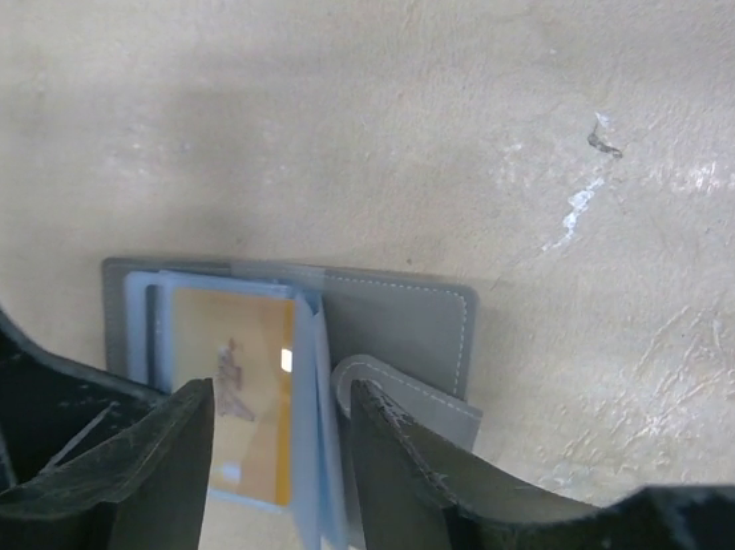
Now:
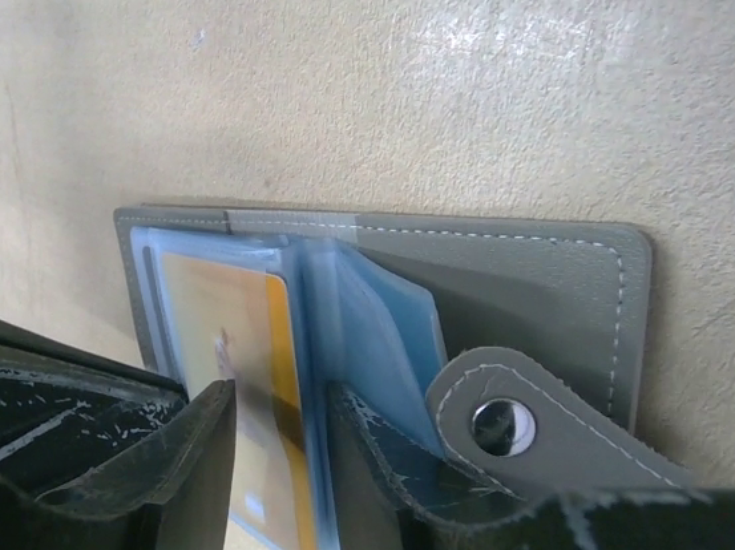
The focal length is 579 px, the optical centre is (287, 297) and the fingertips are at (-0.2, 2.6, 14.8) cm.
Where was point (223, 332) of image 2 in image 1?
[231, 342]
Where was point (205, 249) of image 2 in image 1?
[224, 284]
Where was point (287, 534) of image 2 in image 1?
[264, 486]
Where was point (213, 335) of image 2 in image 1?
[219, 344]
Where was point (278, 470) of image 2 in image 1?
[264, 436]
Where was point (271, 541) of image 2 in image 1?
[246, 496]
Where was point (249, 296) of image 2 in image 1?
[265, 316]
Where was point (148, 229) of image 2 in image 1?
[156, 271]
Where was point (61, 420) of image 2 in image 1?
[103, 416]
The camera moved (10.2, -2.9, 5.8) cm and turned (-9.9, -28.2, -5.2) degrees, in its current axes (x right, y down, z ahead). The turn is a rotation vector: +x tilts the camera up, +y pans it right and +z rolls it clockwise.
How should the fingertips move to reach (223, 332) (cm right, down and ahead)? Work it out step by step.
In image 1: (231, 342)
Lens distortion: small
Without the rotation = (231, 342) rotated by (9.9, 28.2, 5.2) degrees = (530, 248)
Disparity in x = 530 − 223 = 307 px
Pixels from centre = 530 − 287 = 243 px
Depth = (focal length × move right − pixels from centre × move ahead) ÷ disparity = (579 × 10.2 − 243 × 5.8) ÷ 307 = (5905.8 − 1409.4) ÷ 307 = 4496.4 ÷ 307 = 14.6 cm
Right of the camera = (x − centre x) × depth ÷ focal length = (223 − 287) × 14.6 ÷ 579 = -1.6 cm
Down from the camera = (y − centre y) × depth ÷ focal length = (332 − 297) × 14.6 ÷ 579 = 0.9 cm
Offset = (right, down, depth) − fingertips = (-1.6, 0.9, 14.6) − (-0.2, 2.6, 14.8) = (-1.4, -1.7, -0.2) cm
Is that point where the fingertips would close? maybe
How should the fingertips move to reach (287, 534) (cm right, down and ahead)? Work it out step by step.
In image 1: (264, 486)
Lens distortion: small
Without the rotation = (264, 486) rotated by (9.9, 28.2, 5.2) degrees = (549, 402)
Disparity in x = 549 − 287 = 262 px
Pixels from centre = 549 − 287 = 262 px
Depth = (focal length × move right − pixels from centre × move ahead) ÷ disparity = (579 × 10.2 − 262 × 5.8) ÷ 262 = (5905.8 − 1519.6) ÷ 262 = 4386.2 ÷ 262 = 16.7 cm
Right of the camera = (x − centre x) × depth ÷ focal length = (287 − 287) × 16.7 ÷ 579 = 0.0 cm
Down from the camera = (y − centre y) × depth ÷ focal length = (534 − 297) × 16.7 ÷ 579 = 6.8 cm
Offset = (right, down, depth) − fingertips = (0.0, 6.8, 16.7) − (-0.2, 2.6, 14.8) = (0.2, 4.2, 1.9) cm
Is that point where the fingertips would close? no
